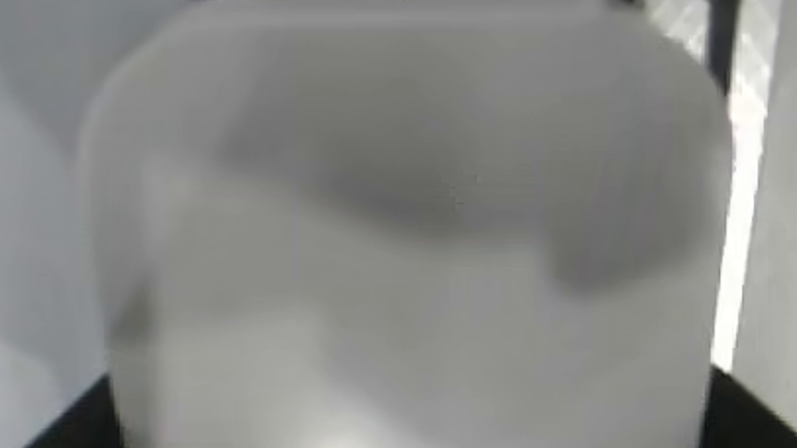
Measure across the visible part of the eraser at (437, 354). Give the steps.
Physical span ~ 5.9 cm
Edge pixels: (110, 354), (709, 354)
Apparent span = 709 - 110 = 599 px
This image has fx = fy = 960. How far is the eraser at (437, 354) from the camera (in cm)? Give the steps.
Depth = focal length * physical span / apparent span = 960 * 5.9 / 599 = 9.5 cm
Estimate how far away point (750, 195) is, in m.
0.136
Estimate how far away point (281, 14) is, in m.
0.084
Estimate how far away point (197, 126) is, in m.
0.086
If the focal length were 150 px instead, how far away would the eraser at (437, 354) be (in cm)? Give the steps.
Depth = focal length * physical span / apparent span = 150 * 5.9 / 599 = 1.5 cm
